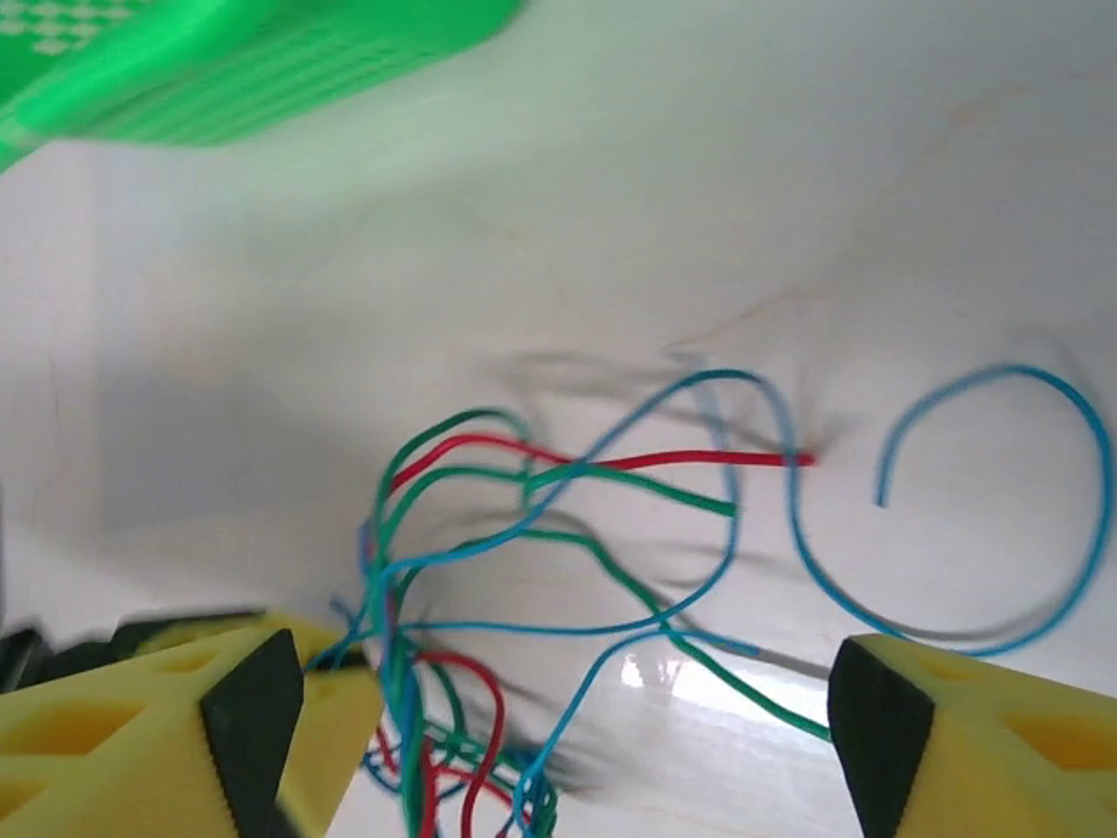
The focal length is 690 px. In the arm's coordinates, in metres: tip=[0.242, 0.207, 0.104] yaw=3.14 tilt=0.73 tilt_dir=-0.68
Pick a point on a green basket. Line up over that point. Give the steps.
Green basket: at (133, 70)
Spot straight below the gripper: (776, 545)
Gap right in the image ≈ -0.119 m
Gap up in the image ≈ 0.111 m
Image right, in the arm's axes = (cos(yaw), sin(yaw)) = (cos(3.14), sin(3.14)) = (-1.000, 0.002)
Image up, in the arm's axes = (-sin(yaw), cos(yaw)) = (-0.002, -1.000)
Move = gap right × image right + gap up × image up = -0.119 × (-1.000, 0.002) + 0.111 × (-0.002, -1.000) = (0.119, -0.111) m
New position = tip + move = (0.242, 0.207) + (0.119, -0.111) = (0.361, 0.096) m
Distance to move = √(0.119² + (-0.111)²) = 0.163 m
Already lined up (within 0.02 m)? 0.163 ≥ 0.02, so no
